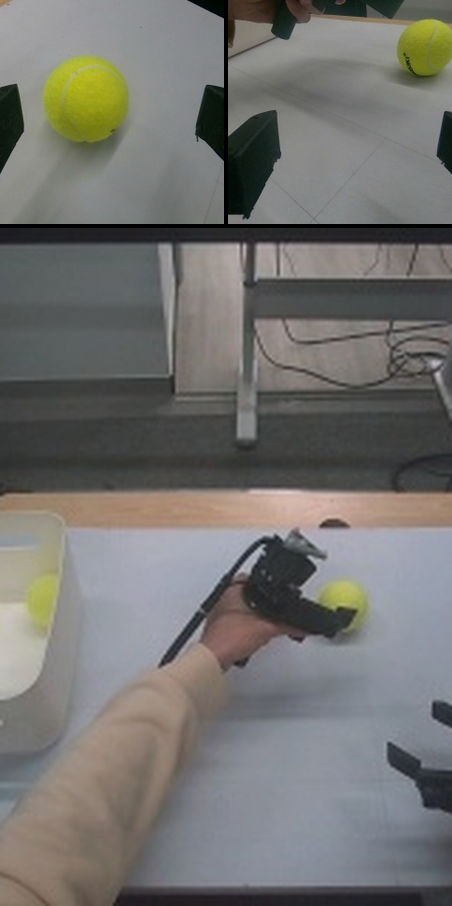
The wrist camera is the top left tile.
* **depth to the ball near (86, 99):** 128 millimetres.
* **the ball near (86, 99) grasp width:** 61 millimetres.
